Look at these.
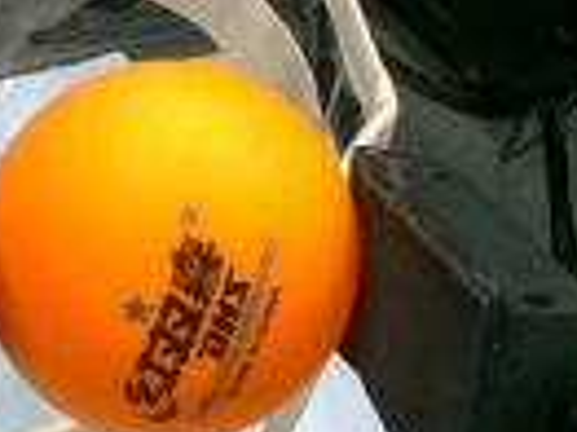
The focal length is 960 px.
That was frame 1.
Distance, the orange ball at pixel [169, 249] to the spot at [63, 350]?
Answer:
About 0.014 m
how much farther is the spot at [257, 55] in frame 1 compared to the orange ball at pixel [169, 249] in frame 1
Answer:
About 0.239 m
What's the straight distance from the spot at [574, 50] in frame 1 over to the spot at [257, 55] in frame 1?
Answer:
About 1.489 m
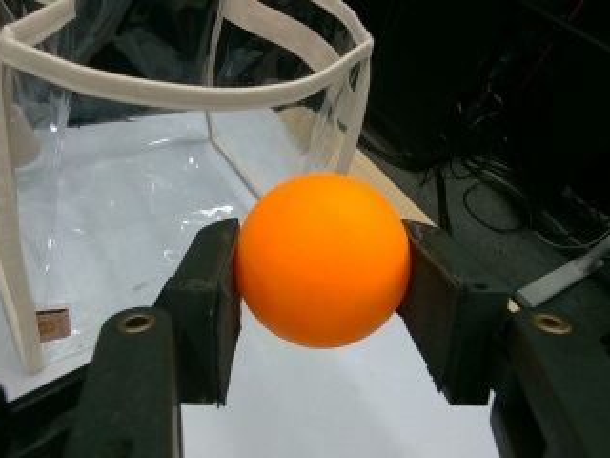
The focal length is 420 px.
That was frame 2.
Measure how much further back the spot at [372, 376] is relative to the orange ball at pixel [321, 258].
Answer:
About 0.255 m
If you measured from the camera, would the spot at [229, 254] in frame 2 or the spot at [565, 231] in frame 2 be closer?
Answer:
The spot at [229, 254] in frame 2
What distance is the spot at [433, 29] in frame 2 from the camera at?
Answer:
About 1.395 m
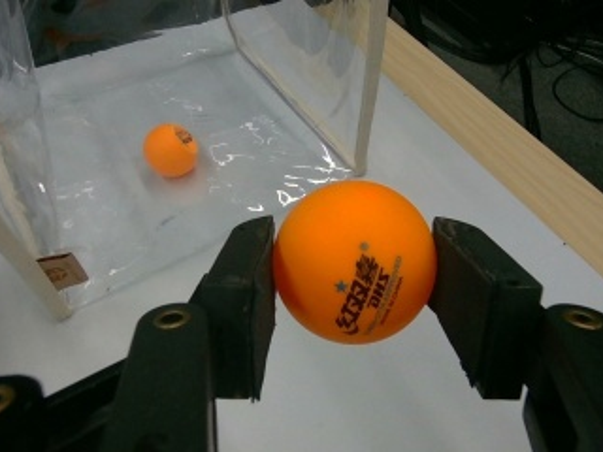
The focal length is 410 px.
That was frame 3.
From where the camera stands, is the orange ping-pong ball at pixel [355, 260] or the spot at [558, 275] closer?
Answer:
The orange ping-pong ball at pixel [355, 260]
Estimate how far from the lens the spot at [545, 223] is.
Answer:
About 0.347 m
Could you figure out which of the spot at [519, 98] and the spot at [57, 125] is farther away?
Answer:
The spot at [519, 98]
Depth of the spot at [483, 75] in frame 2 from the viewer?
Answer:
About 1.666 m
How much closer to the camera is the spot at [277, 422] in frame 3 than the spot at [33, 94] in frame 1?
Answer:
0.246 m
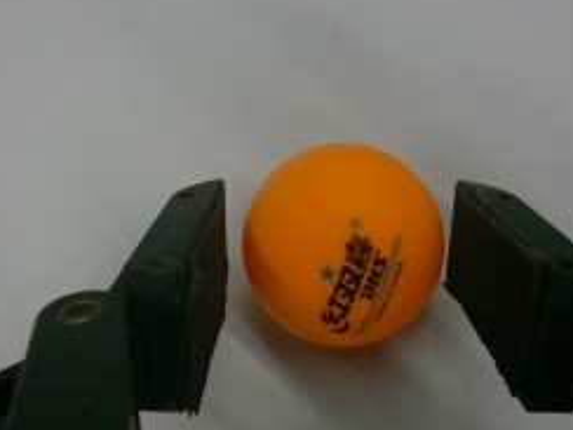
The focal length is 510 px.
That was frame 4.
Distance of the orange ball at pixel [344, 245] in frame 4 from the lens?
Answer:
About 0.073 m
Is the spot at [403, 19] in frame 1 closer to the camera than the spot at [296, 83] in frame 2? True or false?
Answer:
False
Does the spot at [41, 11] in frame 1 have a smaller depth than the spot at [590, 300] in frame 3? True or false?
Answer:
False
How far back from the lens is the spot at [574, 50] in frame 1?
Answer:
About 1.712 m
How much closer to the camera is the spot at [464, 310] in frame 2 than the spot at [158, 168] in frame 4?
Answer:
0.056 m
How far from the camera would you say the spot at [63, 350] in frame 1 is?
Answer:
About 0.083 m
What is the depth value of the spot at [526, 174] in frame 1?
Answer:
About 1.638 m
